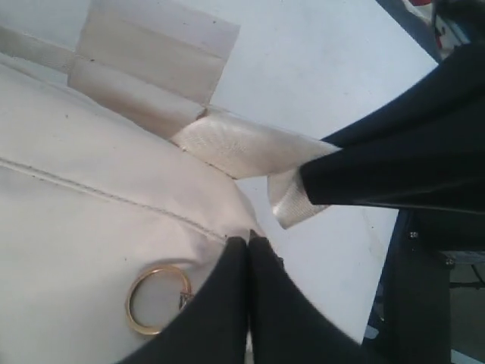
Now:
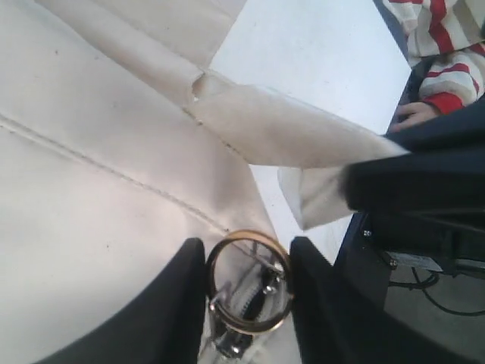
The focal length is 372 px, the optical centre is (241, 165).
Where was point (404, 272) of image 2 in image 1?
[464, 271]
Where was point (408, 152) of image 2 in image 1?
[340, 148]
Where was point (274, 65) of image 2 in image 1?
[289, 87]
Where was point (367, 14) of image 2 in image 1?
[379, 21]
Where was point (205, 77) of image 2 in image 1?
[207, 112]
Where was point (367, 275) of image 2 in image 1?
[424, 278]
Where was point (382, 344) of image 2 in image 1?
on the gripper
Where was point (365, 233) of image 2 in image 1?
[411, 234]
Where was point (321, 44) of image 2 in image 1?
[334, 58]
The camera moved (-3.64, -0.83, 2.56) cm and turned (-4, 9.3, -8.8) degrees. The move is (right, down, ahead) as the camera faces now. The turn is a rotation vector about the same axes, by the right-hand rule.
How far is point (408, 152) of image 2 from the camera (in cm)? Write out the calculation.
Same point in image 1: (340, 148)
Lens distortion: small
With the camera's turn undone = (340, 148) rotated by (4, -9.3, 8.8) degrees = (281, 133)
Disparity in x = 281 - 408 = -127 px
Pixels from centre = 281 - 241 = 40 px
Depth = (focal length · move right - pixels from centre · move ahead) / disparity = (372 · (-3.64) - 40 · 2.56) / (-127) = (-1354.08 - 102.4) / (-127) = -1456.48 / (-127) = 11.5 cm
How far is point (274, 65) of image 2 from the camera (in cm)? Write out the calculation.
Same point in image 1: (289, 87)
Lens distortion: small
With the camera's turn undone = (289, 87) rotated by (4, -9.3, 8.8) degrees = (242, 64)
Disparity in x = 242 - 274 = -32 px
Pixels from centre = 242 - 241 = 1 px
Depth = (focal length · move right - pixels from centre · move ahead) / disparity = (372 · (-3.64) - 1 · 2.56) / (-32) = (-1354.08 - 2.56) / (-32) = -1356.64 / (-32) = 42.4 cm
